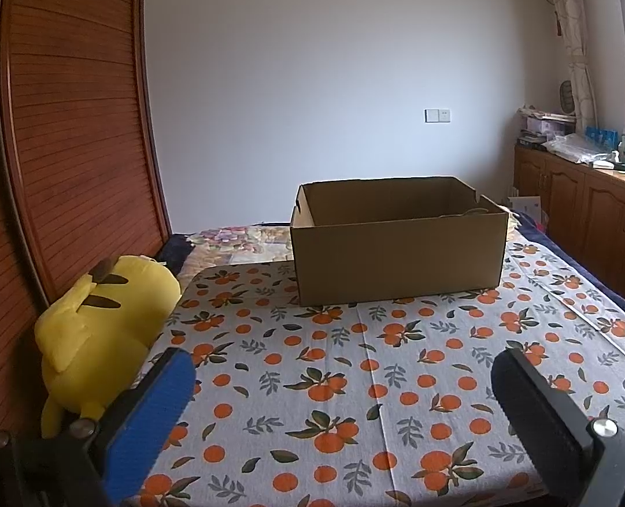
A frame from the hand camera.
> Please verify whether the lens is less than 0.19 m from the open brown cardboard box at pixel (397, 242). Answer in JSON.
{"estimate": false}
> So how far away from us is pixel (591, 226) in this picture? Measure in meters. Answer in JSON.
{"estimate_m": 1.42}
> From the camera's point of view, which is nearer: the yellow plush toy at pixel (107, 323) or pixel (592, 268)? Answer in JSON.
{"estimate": "yellow plush toy at pixel (107, 323)"}
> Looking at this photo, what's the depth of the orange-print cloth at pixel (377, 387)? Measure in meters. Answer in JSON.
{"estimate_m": 0.35}
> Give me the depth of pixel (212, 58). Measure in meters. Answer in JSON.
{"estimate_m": 1.92}
